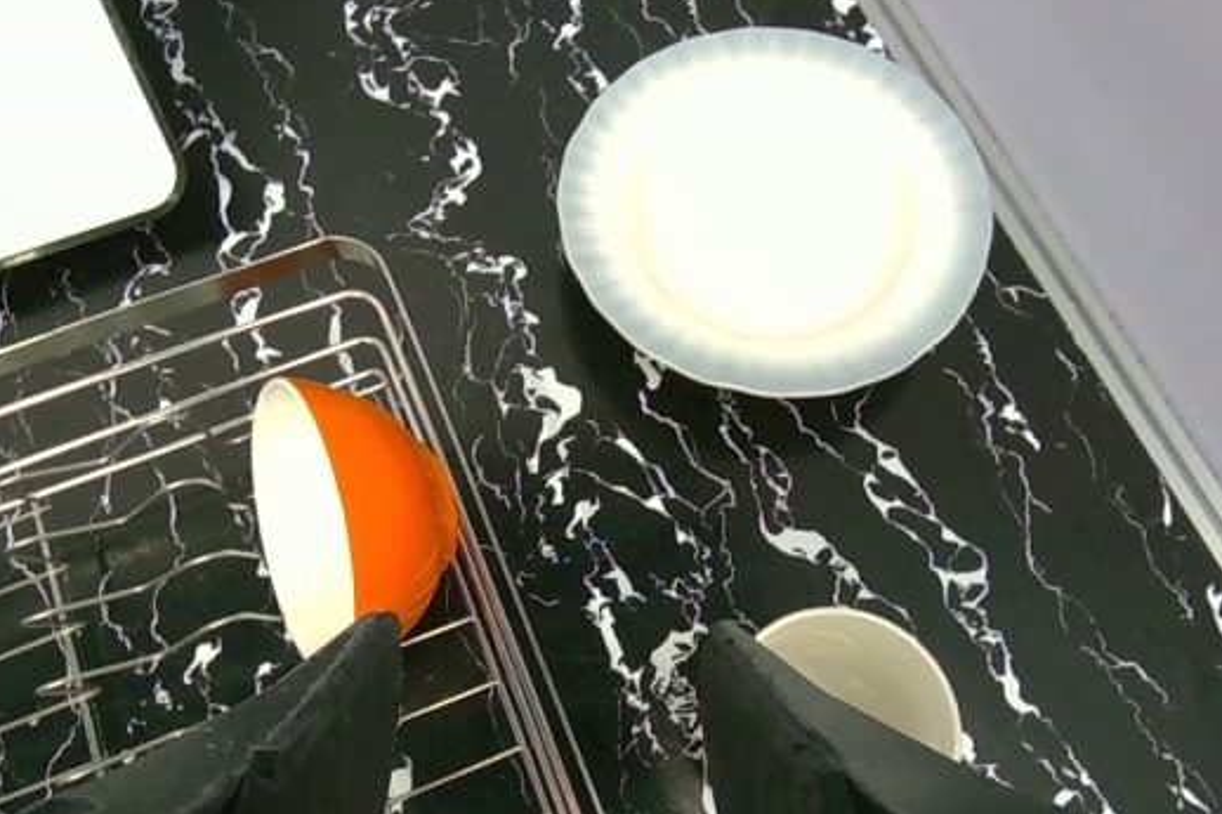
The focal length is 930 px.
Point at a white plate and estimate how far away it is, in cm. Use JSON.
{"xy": [774, 213], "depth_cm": 47.3}
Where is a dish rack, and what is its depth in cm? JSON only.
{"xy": [31, 583], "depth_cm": 44.0}
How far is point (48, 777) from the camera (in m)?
0.413
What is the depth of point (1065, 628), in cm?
42.2
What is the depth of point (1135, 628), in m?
0.422
